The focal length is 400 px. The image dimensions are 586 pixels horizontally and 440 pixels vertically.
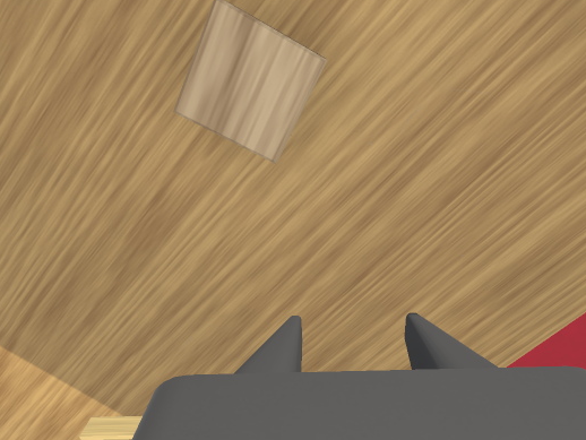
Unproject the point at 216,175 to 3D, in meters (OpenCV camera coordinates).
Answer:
(-0.041, -0.024, 0.225)

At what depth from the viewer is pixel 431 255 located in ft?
0.771

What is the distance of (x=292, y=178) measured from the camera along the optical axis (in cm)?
22.3

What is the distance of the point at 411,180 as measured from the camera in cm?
21.9

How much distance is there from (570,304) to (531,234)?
0.060 m

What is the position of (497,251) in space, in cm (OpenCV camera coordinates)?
(12.1, 1.9, 23.2)

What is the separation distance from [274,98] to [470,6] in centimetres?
10.5

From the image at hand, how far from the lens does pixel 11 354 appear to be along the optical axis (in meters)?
0.281

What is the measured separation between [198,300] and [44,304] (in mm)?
97

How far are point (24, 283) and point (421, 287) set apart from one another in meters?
0.244

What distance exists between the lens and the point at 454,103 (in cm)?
20.2

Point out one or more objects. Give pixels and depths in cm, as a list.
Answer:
- block (248, 80): 16.1 cm

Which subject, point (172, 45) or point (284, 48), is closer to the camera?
point (284, 48)

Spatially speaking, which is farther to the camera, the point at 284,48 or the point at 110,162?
the point at 110,162

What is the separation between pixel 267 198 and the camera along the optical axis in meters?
0.228

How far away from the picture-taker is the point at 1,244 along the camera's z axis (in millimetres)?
249

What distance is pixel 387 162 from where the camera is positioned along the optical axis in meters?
0.216

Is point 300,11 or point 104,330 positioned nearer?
point 300,11
